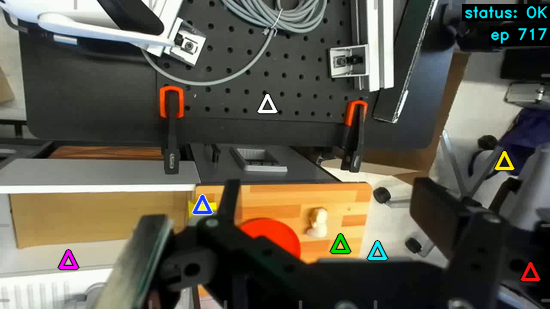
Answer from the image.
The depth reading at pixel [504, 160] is 136 centimeters.
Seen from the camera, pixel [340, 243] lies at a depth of 70 centimeters.
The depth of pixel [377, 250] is 134 centimeters.
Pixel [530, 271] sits 11 centimeters from the camera.
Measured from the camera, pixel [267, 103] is 51 centimeters away.
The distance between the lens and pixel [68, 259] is 59 centimeters.
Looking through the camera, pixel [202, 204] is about 57 centimeters away.
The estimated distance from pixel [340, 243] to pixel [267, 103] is 37 centimeters.
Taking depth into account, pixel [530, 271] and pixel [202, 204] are 51 centimeters apart.
